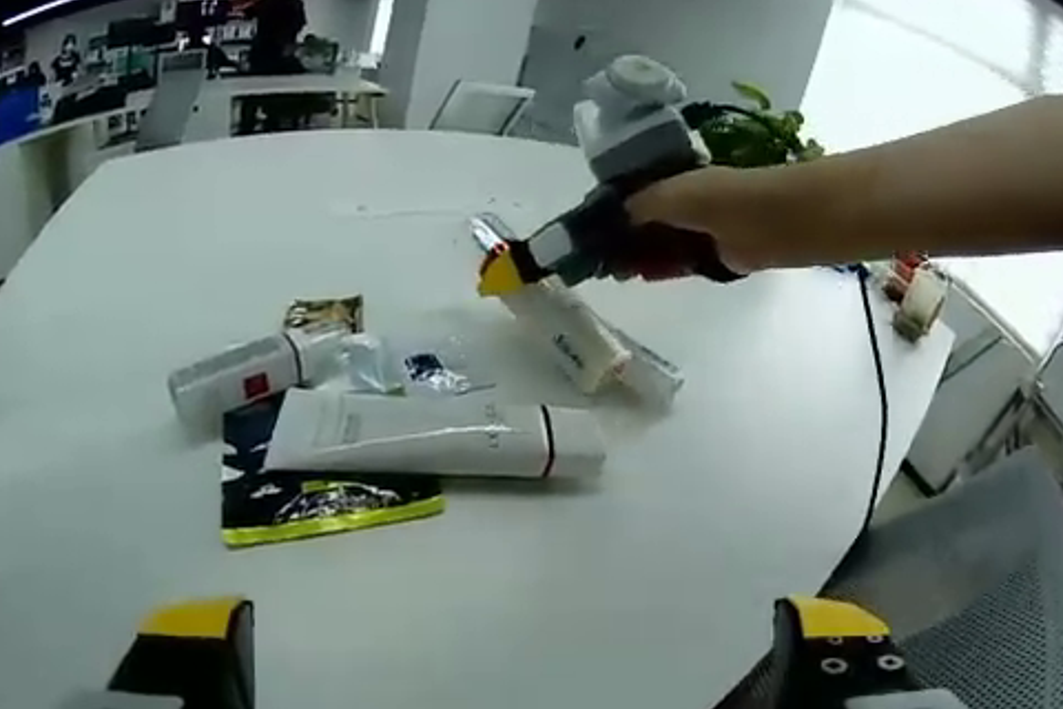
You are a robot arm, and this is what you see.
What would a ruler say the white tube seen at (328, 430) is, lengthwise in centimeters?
About 18.8 centimetres
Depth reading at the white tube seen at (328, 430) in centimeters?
About 24.4 centimetres
